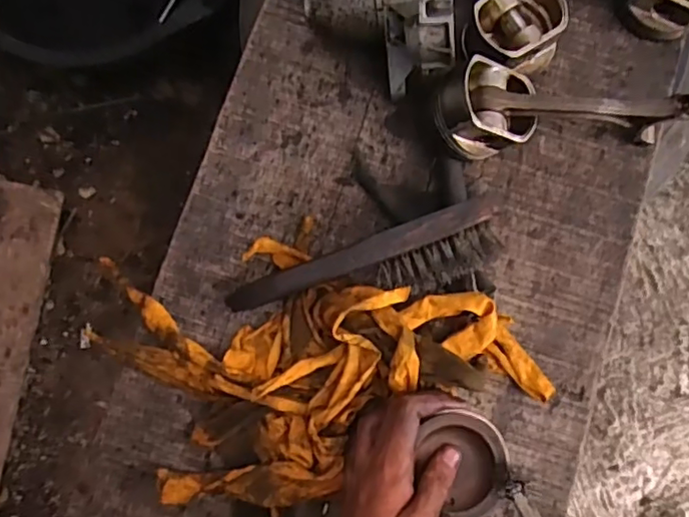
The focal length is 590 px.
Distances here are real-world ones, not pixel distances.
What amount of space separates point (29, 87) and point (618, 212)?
91.1 cm

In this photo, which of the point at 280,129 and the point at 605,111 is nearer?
the point at 605,111

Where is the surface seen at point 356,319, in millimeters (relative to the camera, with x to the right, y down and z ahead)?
(8, 43, 417)

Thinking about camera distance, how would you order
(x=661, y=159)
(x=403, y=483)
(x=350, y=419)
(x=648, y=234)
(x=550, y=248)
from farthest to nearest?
(x=648, y=234) > (x=661, y=159) > (x=550, y=248) > (x=350, y=419) > (x=403, y=483)

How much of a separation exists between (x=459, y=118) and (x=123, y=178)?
0.696m

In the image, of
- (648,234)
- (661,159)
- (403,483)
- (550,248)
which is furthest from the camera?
(648,234)

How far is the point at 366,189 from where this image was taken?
457 mm

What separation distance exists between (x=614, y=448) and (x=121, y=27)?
3.732 ft

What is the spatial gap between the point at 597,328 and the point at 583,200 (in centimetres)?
10.1

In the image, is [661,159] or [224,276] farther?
[661,159]

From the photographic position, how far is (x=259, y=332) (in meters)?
0.440

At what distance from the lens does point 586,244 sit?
1.489ft

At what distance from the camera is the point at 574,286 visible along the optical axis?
45.1 cm

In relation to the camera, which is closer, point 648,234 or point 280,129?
point 280,129

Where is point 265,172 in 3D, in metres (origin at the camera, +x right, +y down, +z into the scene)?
(-0.061, -0.067, 0.463)

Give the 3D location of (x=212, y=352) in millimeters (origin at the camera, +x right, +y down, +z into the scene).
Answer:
(-96, 69, 440)

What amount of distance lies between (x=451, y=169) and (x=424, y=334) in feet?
0.416

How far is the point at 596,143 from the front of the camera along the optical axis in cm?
46.8

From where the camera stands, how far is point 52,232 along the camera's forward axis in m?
0.894

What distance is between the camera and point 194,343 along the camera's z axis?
426mm

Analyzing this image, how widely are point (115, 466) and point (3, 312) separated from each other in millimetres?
534

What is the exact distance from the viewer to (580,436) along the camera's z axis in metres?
0.427

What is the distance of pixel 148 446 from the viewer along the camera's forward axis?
0.430 meters
